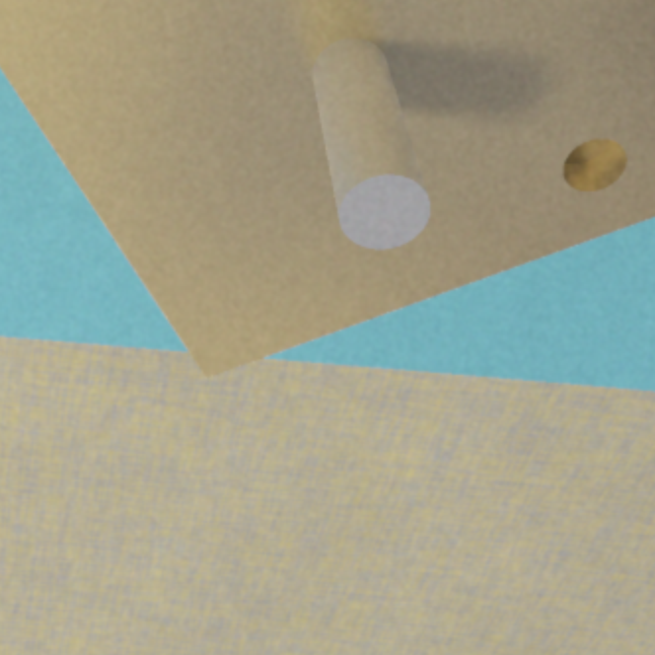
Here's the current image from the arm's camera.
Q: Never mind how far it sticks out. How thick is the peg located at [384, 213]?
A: about 1.3 cm
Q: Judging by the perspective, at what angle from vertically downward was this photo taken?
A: about 42 deg
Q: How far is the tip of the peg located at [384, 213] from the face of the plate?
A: about 4.1 cm
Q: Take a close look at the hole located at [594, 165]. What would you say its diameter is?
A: about 1.1 cm
